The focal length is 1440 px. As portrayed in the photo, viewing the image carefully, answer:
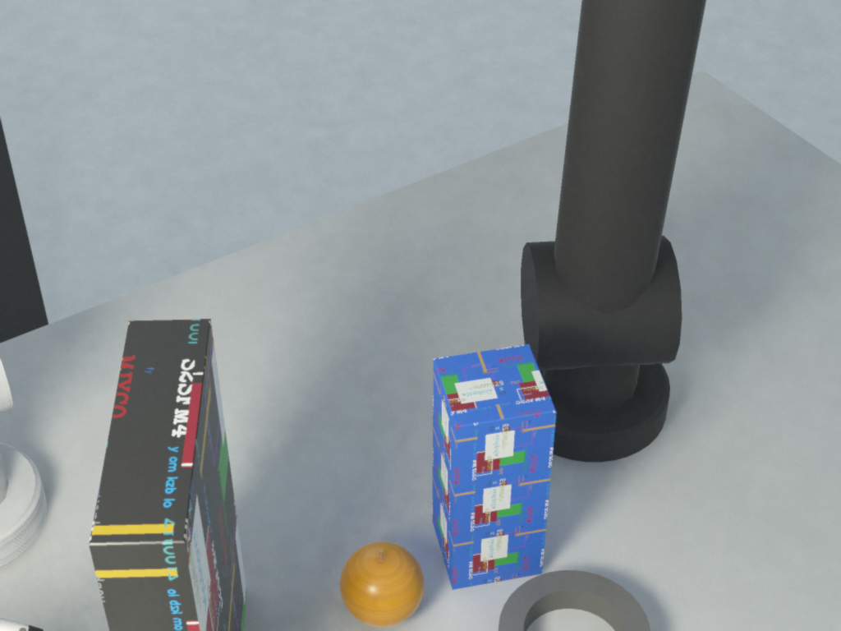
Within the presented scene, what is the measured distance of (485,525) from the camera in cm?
108.5

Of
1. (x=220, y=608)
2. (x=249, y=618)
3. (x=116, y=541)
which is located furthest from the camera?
(x=249, y=618)

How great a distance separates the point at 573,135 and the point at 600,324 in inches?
6.94

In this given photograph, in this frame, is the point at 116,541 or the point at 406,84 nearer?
the point at 116,541

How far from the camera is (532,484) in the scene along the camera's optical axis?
106.5 centimetres

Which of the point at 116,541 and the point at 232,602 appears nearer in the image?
the point at 116,541

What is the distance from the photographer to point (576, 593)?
43.44 inches

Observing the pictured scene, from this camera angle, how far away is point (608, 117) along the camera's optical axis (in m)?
1.000

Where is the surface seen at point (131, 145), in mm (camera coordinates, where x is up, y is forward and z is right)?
(369, 3140, -628)

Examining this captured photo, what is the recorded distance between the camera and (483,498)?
106.4 cm

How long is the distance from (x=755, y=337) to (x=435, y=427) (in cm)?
39.8

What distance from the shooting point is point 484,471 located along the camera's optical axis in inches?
41.11

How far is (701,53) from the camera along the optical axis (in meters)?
3.417

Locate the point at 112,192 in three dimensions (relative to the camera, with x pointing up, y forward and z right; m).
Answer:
(0.256, 3.014, -0.642)

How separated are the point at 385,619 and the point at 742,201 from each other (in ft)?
2.154

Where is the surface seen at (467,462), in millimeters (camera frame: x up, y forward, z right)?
(-105, 1033, 34)

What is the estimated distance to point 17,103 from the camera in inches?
128.53

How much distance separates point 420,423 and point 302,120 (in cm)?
203.5

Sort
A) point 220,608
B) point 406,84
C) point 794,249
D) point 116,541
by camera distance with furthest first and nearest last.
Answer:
point 406,84
point 794,249
point 220,608
point 116,541

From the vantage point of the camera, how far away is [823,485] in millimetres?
1210

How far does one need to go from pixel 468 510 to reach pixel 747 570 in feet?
0.796

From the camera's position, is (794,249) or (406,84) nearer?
(794,249)

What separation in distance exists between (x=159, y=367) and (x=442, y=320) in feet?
1.633
